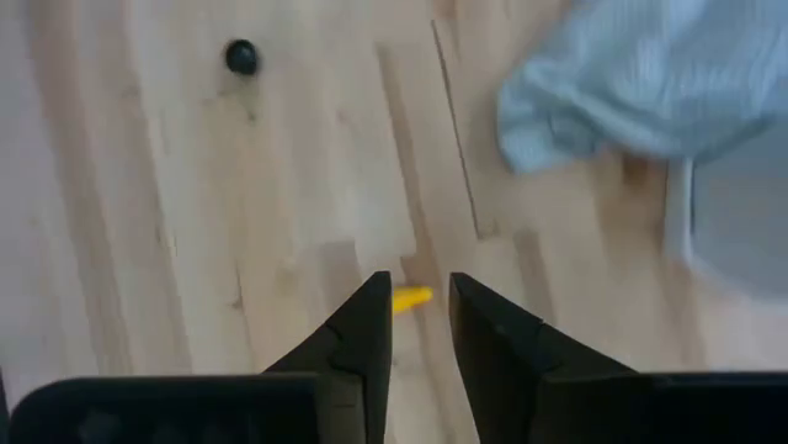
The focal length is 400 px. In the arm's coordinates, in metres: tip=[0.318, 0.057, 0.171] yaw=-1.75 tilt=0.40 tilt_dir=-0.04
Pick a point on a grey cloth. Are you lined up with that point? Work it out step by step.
Grey cloth: pixel (655, 75)
Where the gripper would land: (421, 256)
Gap right in the picture ≈ 0.153 m
Gap up in the picture ≈ 0.119 m
Picture right, in the arm's axes = (cos(yaw), sin(yaw)) = (cos(-1.75), sin(-1.75)) = (-0.178, -0.984)
Picture up, in the arm's axes = (-sin(yaw), cos(yaw)) = (0.984, -0.178)
Move = gap right × picture right + gap up × picture up = 0.153 × (-0.178, -0.984) + 0.119 × (0.984, -0.178) = (0.090, -0.172) m
Target = tip + move = (0.318, 0.057) + (0.090, -0.172) = (0.408, -0.115) m
Distance to move = √(0.090² + (-0.172)²) = 0.194 m
Lined up (within 0.02 m)? 0.194 ≥ 0.02, so no
